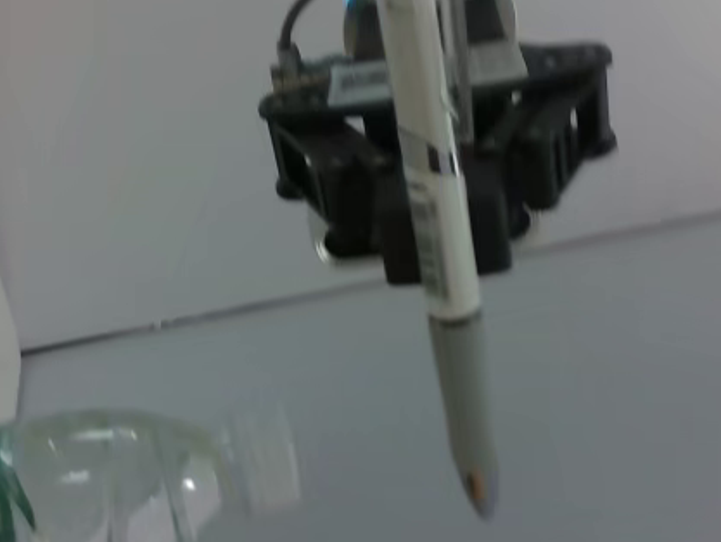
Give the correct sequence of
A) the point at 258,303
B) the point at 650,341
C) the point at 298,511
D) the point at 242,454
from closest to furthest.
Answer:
the point at 242,454
the point at 298,511
the point at 650,341
the point at 258,303

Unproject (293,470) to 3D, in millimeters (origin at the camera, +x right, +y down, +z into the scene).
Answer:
(-22, 65, 341)

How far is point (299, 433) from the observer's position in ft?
2.535

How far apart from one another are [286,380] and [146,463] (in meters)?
0.504

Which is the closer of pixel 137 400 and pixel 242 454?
pixel 242 454

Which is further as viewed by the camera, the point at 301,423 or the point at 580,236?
the point at 580,236

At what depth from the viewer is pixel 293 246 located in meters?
0.915

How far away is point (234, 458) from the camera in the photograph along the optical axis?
33.8 centimetres

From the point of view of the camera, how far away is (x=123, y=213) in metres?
0.875

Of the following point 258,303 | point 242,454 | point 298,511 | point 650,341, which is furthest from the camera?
point 258,303

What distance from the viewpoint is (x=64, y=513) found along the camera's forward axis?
318 millimetres

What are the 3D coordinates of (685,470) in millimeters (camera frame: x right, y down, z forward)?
(211, 129, 691)

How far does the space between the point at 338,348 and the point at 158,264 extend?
0.575 feet

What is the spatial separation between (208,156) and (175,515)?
56.5 centimetres

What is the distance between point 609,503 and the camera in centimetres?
67.3

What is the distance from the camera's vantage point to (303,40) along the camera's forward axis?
843 mm

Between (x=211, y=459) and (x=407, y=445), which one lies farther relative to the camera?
(x=407, y=445)

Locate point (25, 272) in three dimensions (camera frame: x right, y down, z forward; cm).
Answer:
(-28.3, 0.1, 88.0)

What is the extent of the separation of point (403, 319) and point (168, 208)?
0.220 meters

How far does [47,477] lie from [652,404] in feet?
1.729

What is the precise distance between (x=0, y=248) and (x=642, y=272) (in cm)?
54.0

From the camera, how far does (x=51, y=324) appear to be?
2.967 feet

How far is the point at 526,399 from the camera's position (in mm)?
775
